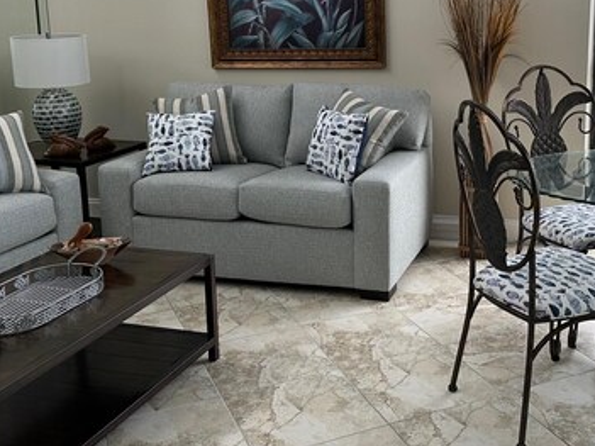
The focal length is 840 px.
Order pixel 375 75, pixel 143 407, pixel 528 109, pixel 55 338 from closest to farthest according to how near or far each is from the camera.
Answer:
pixel 55 338
pixel 143 407
pixel 528 109
pixel 375 75

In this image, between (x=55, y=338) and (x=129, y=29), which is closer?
(x=55, y=338)

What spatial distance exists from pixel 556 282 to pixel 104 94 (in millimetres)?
3496

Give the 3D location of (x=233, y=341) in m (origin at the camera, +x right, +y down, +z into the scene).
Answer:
(-0.26, 0.48, 3.56)

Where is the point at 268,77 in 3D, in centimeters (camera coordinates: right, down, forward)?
(-17, -85, 489)

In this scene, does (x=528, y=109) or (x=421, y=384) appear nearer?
(x=421, y=384)

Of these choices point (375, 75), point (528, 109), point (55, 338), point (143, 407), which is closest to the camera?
point (55, 338)

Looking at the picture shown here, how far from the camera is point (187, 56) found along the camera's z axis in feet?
16.6

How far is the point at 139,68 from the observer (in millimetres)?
5191

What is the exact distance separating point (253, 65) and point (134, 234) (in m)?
1.24

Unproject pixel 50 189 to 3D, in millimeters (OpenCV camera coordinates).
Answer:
(-1179, -170, 4198)

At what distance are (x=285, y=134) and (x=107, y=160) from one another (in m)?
0.97

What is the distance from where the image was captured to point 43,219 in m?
4.08

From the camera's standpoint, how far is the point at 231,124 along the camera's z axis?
4.57m

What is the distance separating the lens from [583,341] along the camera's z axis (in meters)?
3.34

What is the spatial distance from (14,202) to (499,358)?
2261 millimetres

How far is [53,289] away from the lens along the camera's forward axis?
287 centimetres

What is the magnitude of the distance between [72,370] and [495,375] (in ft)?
4.93

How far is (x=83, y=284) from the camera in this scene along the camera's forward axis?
9.49ft

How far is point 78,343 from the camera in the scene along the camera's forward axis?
8.38ft

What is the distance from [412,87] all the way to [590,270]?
2100mm

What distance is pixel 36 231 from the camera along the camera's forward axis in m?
4.05

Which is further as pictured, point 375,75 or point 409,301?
point 375,75
